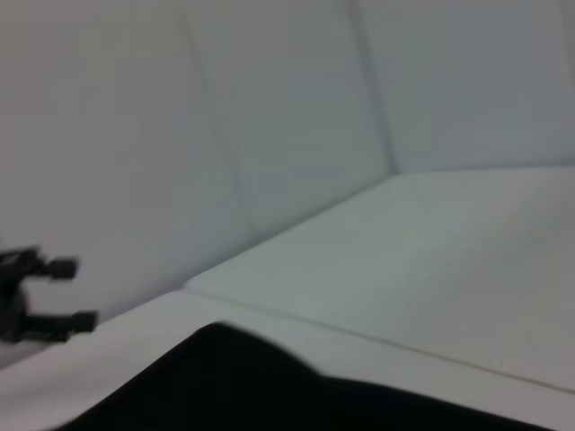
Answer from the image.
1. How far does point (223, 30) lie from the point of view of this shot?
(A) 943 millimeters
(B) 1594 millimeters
A
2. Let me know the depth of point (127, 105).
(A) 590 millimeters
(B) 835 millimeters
B
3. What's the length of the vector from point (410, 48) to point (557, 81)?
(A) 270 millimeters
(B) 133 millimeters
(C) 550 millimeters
A
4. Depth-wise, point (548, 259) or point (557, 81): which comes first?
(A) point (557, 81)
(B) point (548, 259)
B
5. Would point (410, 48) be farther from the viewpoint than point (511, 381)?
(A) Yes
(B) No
A
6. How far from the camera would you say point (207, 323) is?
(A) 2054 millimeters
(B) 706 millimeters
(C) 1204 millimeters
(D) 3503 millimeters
B
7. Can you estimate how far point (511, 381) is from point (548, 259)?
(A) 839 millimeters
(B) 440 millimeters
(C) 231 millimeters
C
